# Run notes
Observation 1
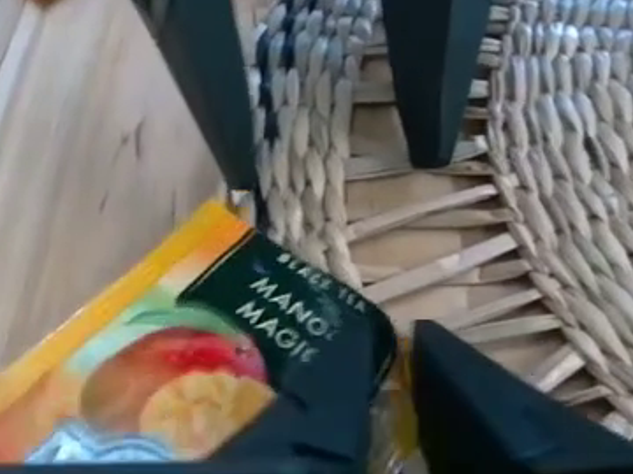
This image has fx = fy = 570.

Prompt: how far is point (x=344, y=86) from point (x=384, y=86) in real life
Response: 1.0 centimetres

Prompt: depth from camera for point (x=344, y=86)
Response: 14.0 centimetres

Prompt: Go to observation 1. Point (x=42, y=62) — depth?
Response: 17.0 centimetres

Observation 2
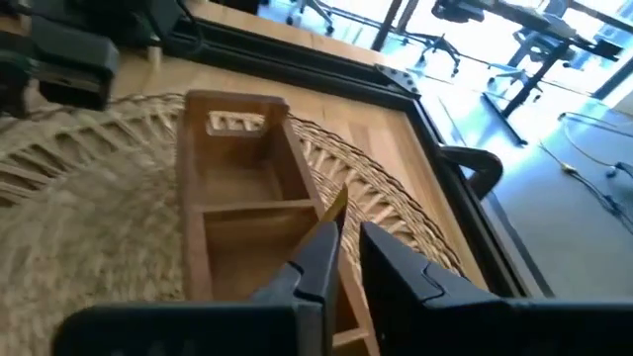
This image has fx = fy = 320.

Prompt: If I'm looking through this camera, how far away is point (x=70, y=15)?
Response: 29.5 centimetres

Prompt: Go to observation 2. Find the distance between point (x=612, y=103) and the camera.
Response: 368.5 centimetres

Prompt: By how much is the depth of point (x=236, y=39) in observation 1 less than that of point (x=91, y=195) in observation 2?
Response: 9.2 centimetres

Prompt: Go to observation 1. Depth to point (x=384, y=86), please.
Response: 14.1 centimetres

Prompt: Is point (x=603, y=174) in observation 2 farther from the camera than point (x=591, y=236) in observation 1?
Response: yep

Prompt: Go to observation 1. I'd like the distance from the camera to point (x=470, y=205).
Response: 11.7 centimetres

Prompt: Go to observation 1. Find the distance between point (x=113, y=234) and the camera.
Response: 13.5 centimetres

